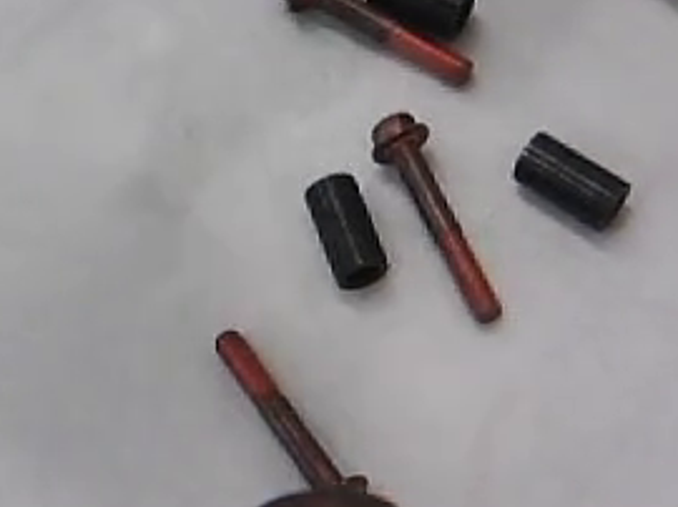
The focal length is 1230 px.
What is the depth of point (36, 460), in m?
0.388
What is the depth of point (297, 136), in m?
0.419
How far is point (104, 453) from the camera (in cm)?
38.7
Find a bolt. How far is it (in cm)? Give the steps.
Pixel: (403, 134)
Endpoints: (389, 115), (472, 315)
Size in the image = √((472 - 389)² + (315 - 115)²) = 217 px
True size ≈ 7.0 cm
Depth = focal length × true size / size in the image = 1230 × 7.0 / 217 = 39.7 cm
